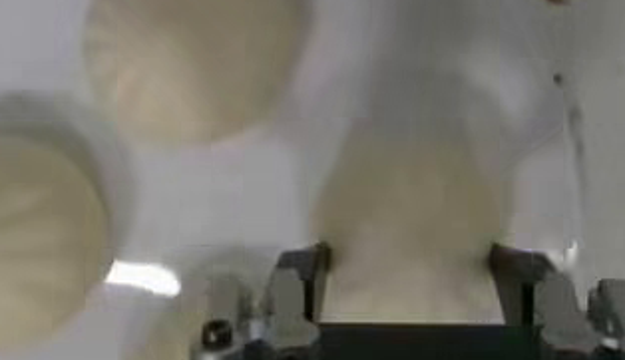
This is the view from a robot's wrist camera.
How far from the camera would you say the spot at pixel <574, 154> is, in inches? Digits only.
11.6
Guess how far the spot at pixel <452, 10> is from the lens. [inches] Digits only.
10.7
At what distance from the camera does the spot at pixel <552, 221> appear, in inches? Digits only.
11.3
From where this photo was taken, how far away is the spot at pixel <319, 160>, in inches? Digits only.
11.4
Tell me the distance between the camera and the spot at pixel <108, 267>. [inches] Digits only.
11.5
